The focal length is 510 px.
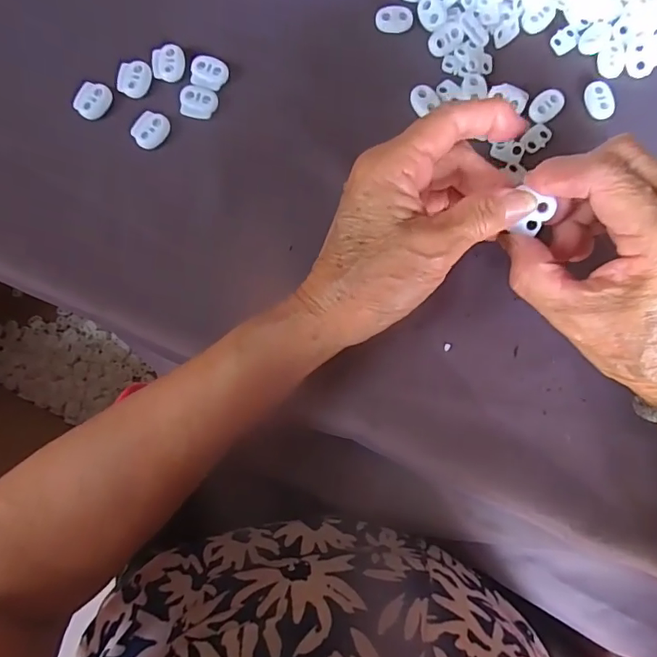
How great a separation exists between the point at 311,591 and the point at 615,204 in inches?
9.69

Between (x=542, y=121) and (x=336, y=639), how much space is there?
31.4 cm

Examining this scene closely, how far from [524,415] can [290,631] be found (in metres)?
0.17

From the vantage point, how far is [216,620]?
0.28m

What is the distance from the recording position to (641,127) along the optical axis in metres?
0.30

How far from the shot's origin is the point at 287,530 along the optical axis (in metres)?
0.33

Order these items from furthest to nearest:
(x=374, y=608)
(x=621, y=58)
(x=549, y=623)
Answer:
1. (x=549, y=623)
2. (x=621, y=58)
3. (x=374, y=608)

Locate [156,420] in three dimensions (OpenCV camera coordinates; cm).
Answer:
(-8.2, 4.4, 23.9)

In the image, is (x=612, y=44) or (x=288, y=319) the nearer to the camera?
(x=288, y=319)

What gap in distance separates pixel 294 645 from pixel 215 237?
22.7 centimetres

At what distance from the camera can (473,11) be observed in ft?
1.00

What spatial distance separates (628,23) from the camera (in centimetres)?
30.6

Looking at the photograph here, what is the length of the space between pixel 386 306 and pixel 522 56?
19.8 cm

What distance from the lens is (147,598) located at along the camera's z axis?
12.24 inches

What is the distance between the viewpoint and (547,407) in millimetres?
283

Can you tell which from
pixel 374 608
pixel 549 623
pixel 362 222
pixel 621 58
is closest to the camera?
pixel 362 222

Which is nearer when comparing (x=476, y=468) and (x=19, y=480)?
(x=19, y=480)

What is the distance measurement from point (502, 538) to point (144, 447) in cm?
22.1

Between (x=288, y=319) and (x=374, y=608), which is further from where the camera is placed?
(x=374, y=608)

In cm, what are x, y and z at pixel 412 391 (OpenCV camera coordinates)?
(4.7, 3.5, 28.2)

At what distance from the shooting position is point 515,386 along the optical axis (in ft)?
0.94

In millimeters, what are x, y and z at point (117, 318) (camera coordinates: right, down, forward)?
(-119, -6, 286)

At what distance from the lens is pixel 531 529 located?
0.29 m
